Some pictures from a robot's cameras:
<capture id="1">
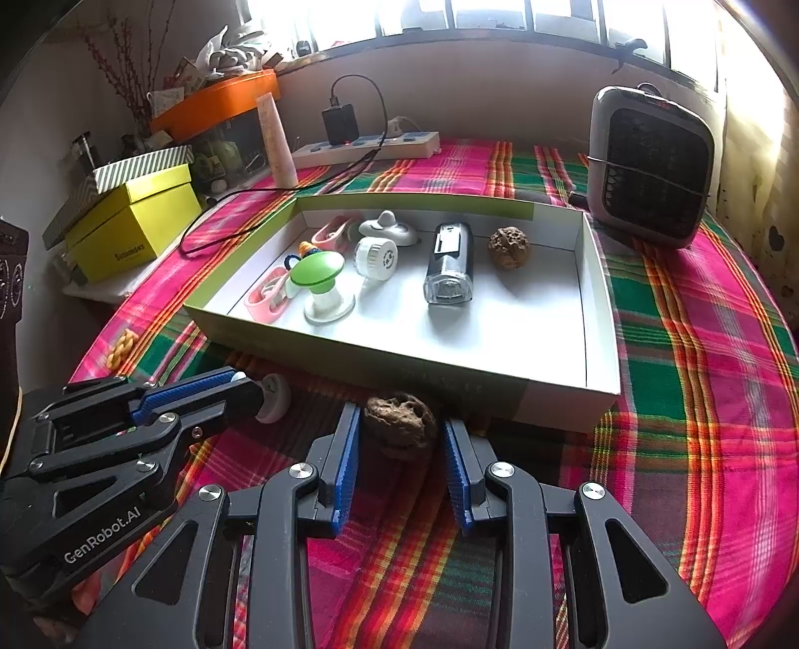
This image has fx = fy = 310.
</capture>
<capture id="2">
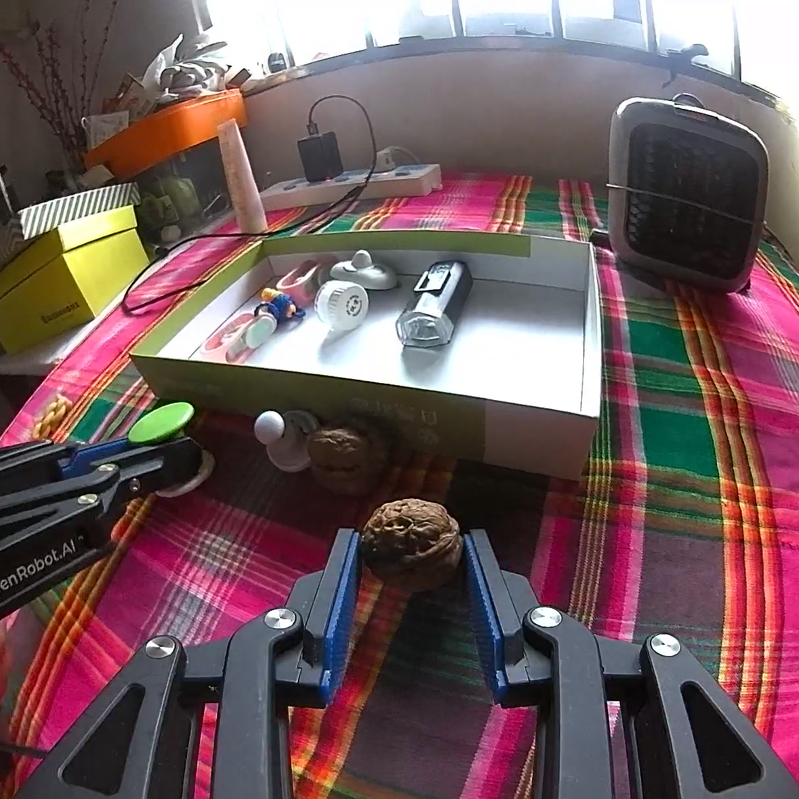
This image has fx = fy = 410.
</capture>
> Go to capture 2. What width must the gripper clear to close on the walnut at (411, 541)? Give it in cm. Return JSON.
{"estimate_cm": 2.8}
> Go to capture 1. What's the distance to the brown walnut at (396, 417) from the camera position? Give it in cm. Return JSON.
{"estimate_cm": 10.4}
